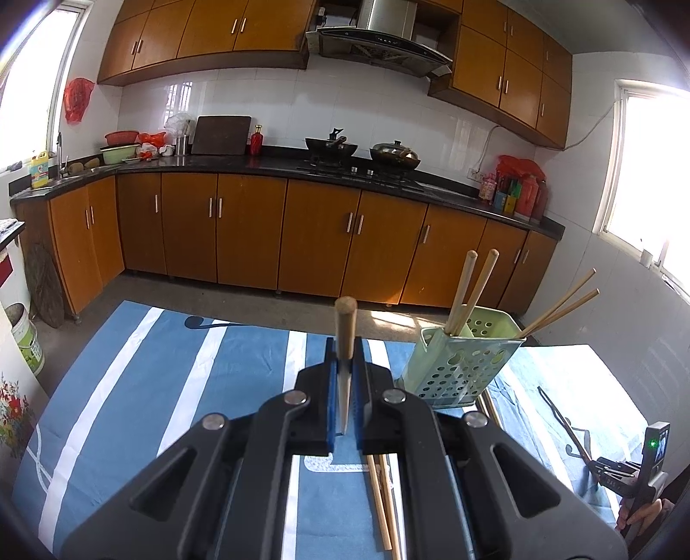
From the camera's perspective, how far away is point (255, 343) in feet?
1.269

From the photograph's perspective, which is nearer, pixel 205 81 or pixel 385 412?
pixel 385 412

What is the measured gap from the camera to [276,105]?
150.4 cm

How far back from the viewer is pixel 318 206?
1.332 metres

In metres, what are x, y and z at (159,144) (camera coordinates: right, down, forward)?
(-1.376, -1.024, 1.420)

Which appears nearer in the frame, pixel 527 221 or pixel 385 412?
pixel 385 412

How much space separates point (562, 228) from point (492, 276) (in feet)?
2.413

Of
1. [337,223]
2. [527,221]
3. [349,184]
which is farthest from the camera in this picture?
[527,221]

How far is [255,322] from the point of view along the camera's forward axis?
1377mm

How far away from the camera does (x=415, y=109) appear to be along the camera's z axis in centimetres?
157.4

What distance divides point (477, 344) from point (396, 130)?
1811mm

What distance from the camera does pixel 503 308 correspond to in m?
1.769

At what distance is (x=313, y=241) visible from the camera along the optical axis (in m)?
1.430

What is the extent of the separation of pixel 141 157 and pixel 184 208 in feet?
2.427

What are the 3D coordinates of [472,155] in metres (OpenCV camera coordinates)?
(1.018, -0.993, 1.747)

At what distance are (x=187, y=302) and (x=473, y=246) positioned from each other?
69.58 inches

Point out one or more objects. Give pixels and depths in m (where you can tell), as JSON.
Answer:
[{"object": "green perforated holder", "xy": [464, 364], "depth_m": 0.287}, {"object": "wooden chopstick", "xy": [345, 332]}]

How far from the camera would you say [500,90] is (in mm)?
1173
